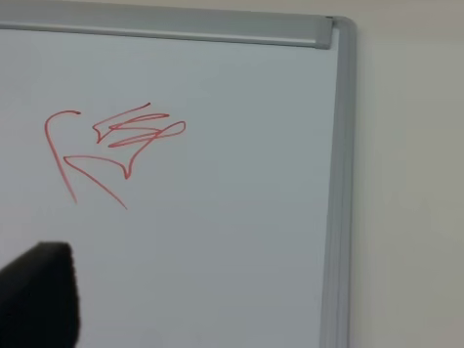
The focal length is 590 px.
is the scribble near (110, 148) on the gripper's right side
no
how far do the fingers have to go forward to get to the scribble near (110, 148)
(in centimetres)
In the gripper's forward direction, the gap from the tips to the scribble near (110, 148) measures 25.9 cm.
